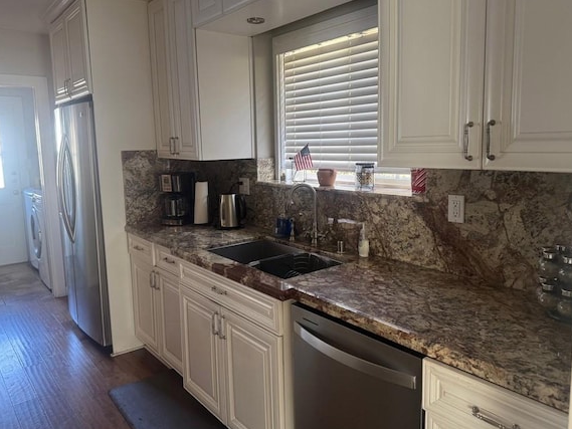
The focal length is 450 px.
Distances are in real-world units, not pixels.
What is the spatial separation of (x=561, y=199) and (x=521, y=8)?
643 millimetres

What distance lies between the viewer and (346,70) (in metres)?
2.50

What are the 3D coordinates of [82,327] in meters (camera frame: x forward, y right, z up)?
(3.56, -1.63, -0.90)

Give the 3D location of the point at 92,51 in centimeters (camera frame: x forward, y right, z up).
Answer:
(301, -132, 111)

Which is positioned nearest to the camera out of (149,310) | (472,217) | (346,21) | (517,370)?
(517,370)

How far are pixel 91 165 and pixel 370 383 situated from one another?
249cm

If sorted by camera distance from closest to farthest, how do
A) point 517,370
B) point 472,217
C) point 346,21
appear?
point 517,370 → point 472,217 → point 346,21

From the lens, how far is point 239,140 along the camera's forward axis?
9.81 feet

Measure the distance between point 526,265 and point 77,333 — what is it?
3.42 metres

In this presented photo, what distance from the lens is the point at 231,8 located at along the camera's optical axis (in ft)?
7.76

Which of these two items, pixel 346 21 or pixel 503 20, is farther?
pixel 346 21

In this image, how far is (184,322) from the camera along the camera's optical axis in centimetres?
256

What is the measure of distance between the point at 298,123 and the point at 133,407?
1995 millimetres

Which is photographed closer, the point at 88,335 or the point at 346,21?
the point at 346,21

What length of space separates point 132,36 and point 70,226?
4.99 feet

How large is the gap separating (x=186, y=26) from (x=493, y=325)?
2441 millimetres

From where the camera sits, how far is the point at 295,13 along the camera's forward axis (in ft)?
7.79

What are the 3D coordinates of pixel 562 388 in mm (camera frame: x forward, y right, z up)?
(1036, 632, -397)

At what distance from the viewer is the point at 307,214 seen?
8.68ft

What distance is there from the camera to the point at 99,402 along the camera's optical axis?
8.83ft

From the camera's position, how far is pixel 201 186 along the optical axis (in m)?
3.25

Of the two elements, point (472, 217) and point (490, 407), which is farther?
point (472, 217)

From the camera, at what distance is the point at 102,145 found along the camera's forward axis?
310 cm
